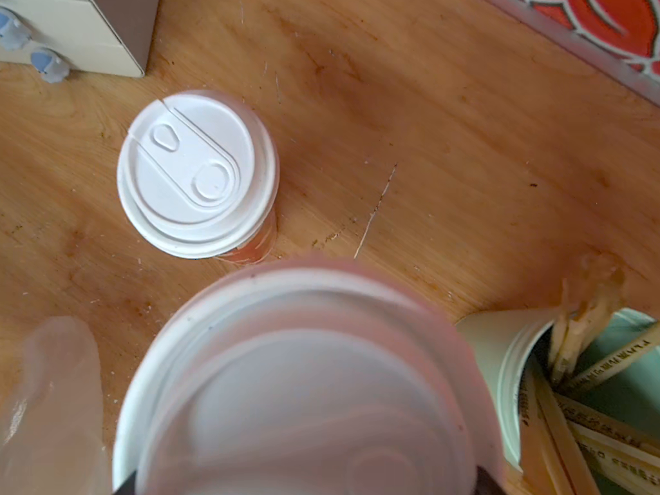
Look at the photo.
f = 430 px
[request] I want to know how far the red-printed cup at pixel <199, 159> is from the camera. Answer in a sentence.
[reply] From where the picture was taken, the red-printed cup at pixel <199, 159> is about 23.4 cm away.
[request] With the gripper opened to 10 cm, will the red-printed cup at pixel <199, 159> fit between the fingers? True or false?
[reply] true
